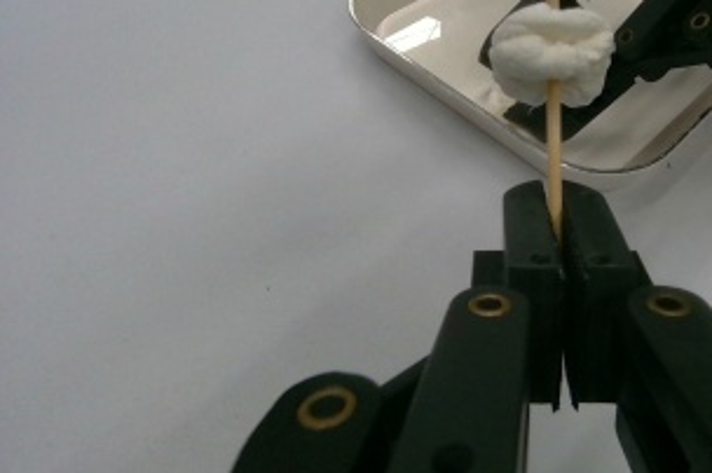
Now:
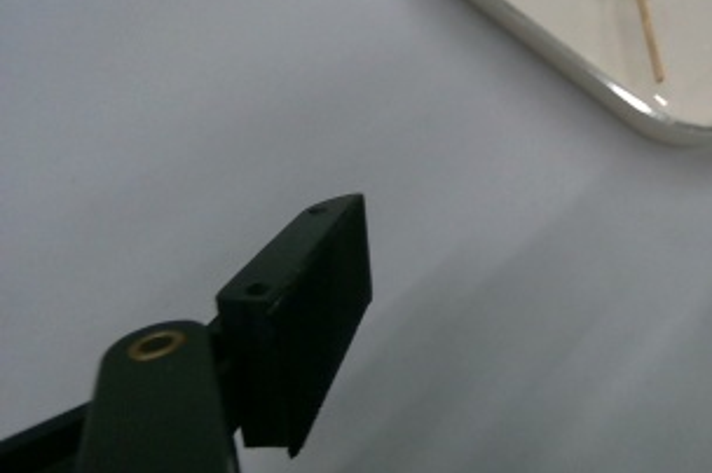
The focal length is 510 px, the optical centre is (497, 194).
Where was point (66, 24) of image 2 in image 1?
[70, 111]
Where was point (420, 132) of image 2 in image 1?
[365, 186]
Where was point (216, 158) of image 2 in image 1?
[188, 213]
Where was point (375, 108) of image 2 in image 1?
[328, 169]
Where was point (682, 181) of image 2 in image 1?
hidden
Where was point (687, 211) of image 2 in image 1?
hidden
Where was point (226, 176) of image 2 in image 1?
[195, 228]
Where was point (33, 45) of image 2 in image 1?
[40, 129]
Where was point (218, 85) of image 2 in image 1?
[195, 155]
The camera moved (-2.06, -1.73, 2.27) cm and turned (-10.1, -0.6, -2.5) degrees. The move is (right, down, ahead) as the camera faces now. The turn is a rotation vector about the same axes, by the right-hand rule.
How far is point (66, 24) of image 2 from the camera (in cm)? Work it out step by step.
In image 1: (70, 111)
Lens distortion: small
With the camera's turn undone = (70, 111) rotated by (10.1, 0.6, 2.5) degrees = (65, -3)
Shift in y = -3 - 24 = -27 px
Pixels from centre = -3 - 194 = -197 px
Depth = (focal length × move down - pixels from centre × move ahead) / shift = (510 × (-1.73) - (-197) × 2.27) / (-27) = (-882.3 - (-447.19)) / (-27) = -435.11 / (-27) = 16.1 cm
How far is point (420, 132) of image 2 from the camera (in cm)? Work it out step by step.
In image 1: (365, 186)
Lens distortion: small
With the camera's turn undone = (365, 186) rotated by (10.1, 0.6, 2.5) degrees = (371, 89)
Shift in x = 371 - 420 = -49 px
Pixels from centre = 371 - 497 = -126 px
Depth = (focal length × move right - pixels from centre × move ahead) / shift = (510 × (-2.06) - (-126) × 2.27) / (-49) = (-1050.6 - (-286.02)) / (-49) = -764.58 / (-49) = 15.6 cm
